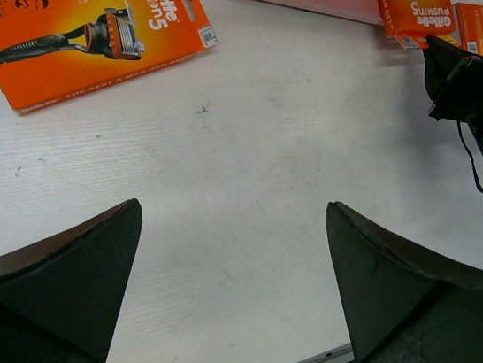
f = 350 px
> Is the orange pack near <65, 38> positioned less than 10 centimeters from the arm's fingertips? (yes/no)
no
